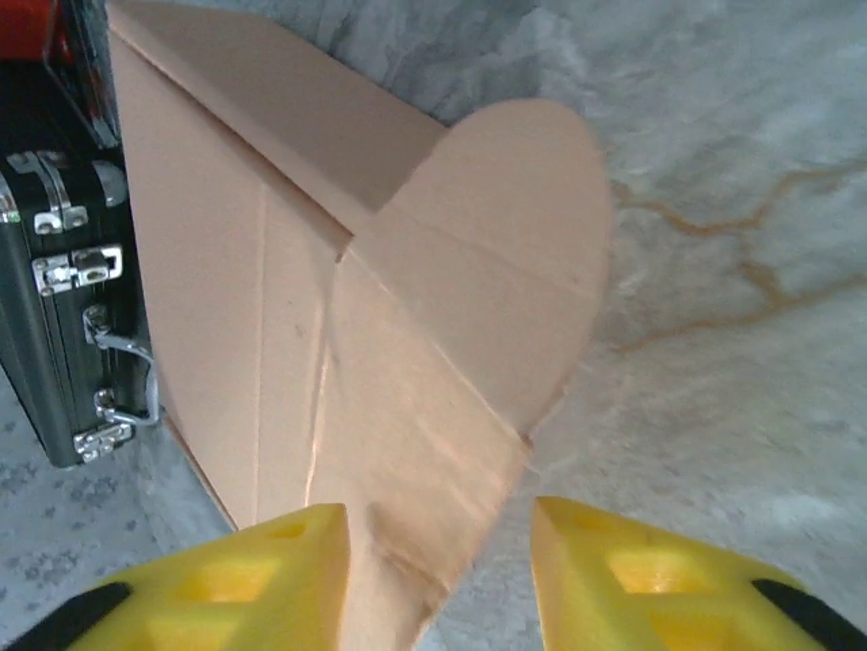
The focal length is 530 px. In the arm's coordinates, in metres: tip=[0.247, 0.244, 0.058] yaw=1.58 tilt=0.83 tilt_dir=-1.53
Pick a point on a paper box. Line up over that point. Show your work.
Paper box: at (317, 387)
Going straight down, the gripper lands at: (577, 424)
Error right in the image ≈ -0.027 m
Error up in the image ≈ 0.020 m
Image right, in the arm's axes = (cos(yaw), sin(yaw)) = (cos(1.58), sin(1.58)) = (-0.009, 1.000)
Image up, in the arm's axes = (-sin(yaw), cos(yaw)) = (-1.000, -0.009)
Move = error right × image right + error up × image up = -0.027 × (-0.009, 1.000) + 0.020 × (-1.000, -0.009) = (-0.020, -0.027) m
New position = tip + move = (0.247, 0.244) + (-0.020, -0.027) = (0.227, 0.217) m
Length of the move = √((-0.020)² + (-0.027)²) = 0.034 m
Lined up already (within 0.02 m)? 0.034 ≥ 0.02, so no
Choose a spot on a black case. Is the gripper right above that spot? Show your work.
Black case: at (79, 372)
Going straight down, the gripper lands at: (577, 424)
Error right in the image ≈ -0.321 m
Error up in the image ≈ -0.100 m, ignoring height (the point only appears above the landing spot because of the viewpoint)
Image right, in the arm's axes = (cos(yaw), sin(yaw)) = (cos(1.58), sin(1.58)) = (-0.009, 1.000)
Image up, in the arm's axes = (-sin(yaw), cos(yaw)) = (-1.000, -0.009)
Move = error right × image right + error up × image up = -0.321 × (-0.009, 1.000) + (-0.100) × (-1.000, -0.009) = (0.103, -0.320) m
New position = tip + move = (0.247, 0.244) + (0.103, -0.320) = (0.350, -0.076) m
Length of the move = √(0.103² + (-0.320)²) = 0.336 m
Lined up (within 0.02 m)? 0.336 ≥ 0.02, so no
